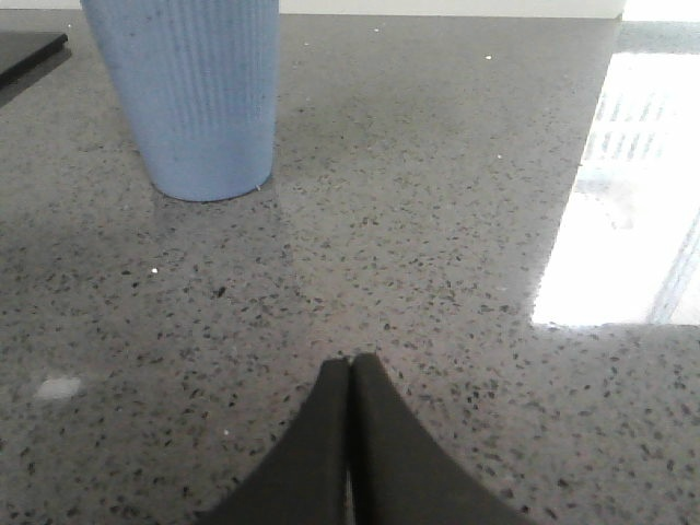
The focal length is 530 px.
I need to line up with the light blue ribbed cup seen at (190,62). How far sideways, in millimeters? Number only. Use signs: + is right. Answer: -58
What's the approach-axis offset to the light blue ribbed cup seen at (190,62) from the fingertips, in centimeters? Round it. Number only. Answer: 11
